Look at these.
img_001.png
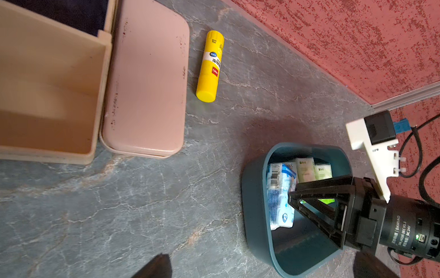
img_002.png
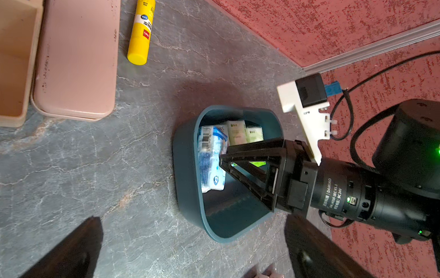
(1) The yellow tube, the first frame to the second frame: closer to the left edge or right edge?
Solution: Left edge.
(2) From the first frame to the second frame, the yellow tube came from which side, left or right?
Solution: Right.
